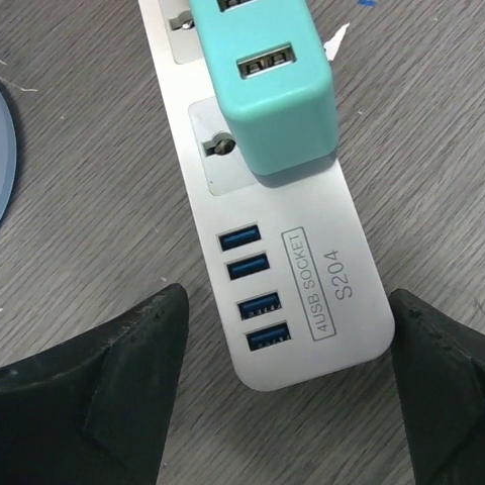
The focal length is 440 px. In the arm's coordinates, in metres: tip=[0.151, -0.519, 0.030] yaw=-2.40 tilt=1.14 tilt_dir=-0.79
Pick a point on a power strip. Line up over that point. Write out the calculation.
Power strip: pixel (307, 320)
Going straight down, the gripper lands at: (286, 297)
Gap right in the image ≈ 0.008 m
Gap up in the image ≈ -0.010 m
Image right, in the arm's axes = (cos(yaw), sin(yaw)) = (cos(-2.40), sin(-2.40)) = (-0.737, -0.675)
Image up, in the arm's axes = (-sin(yaw), cos(yaw)) = (0.675, -0.737)
Move = gap right × image right + gap up × image up = 0.008 × (-0.737, -0.675) + (-0.010) × (0.675, -0.737) = (-0.013, 0.002) m
Goal = tip + move = (0.151, -0.519) + (-0.013, 0.002) = (0.138, -0.517) m
Length of the move = √((-0.013)² + 0.002²) = 0.013 m
Lined up before moving (within 0.02 m)? 0.013 < 0.02, so yes
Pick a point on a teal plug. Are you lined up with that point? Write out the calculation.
Teal plug: pixel (266, 58)
Going straight down, the gripper lands at: (286, 297)
Gap right in the image ≈ 0.002 m
Gap up in the image ≈ 0.042 m
Image right, in the arm's axes = (cos(yaw), sin(yaw)) = (cos(-2.40), sin(-2.40)) = (-0.737, -0.675)
Image up, in the arm's axes = (-sin(yaw), cos(yaw)) = (0.675, -0.737)
Move = gap right × image right + gap up × image up = 0.002 × (-0.737, -0.675) + 0.042 × (0.675, -0.737) = (0.027, -0.032) m
Goal = tip + move = (0.151, -0.519) + (0.027, -0.032) = (0.178, -0.551) m
Length of the move = √(0.027² + (-0.032)²) = 0.042 m
Lined up (within 0.02 m)? 0.042 ≥ 0.02, so no
